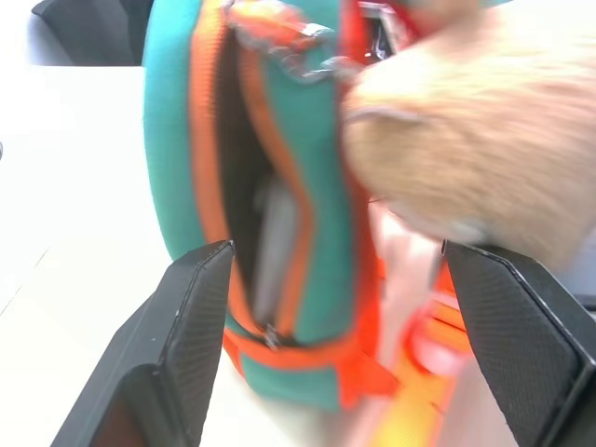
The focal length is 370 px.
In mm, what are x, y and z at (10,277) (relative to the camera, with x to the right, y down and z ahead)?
(-269, 49, 339)

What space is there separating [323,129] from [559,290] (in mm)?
69

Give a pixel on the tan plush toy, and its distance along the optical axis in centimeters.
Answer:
(475, 140), 8.0 centimeters

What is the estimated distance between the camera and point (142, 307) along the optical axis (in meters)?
0.068

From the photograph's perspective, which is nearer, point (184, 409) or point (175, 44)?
point (184, 409)

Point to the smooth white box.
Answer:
(273, 244)

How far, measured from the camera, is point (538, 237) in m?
0.082

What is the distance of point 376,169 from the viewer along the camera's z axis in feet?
0.307

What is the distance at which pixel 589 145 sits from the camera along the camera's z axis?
76mm

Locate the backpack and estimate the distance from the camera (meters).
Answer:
[185,159], 0.114 meters

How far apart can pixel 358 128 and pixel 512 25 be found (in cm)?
4.5

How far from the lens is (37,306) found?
1.042ft

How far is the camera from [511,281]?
0.233 feet

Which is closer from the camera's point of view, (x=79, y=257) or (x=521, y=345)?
(x=521, y=345)

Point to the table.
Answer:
[66,186]

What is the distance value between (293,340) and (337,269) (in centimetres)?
4.0

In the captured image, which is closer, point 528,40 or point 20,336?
point 528,40

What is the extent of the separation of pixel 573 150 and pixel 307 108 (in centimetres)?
6.4

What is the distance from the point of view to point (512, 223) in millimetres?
81

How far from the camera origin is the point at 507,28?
0.089m

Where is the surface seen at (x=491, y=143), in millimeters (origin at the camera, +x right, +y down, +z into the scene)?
(42, -18, 79)
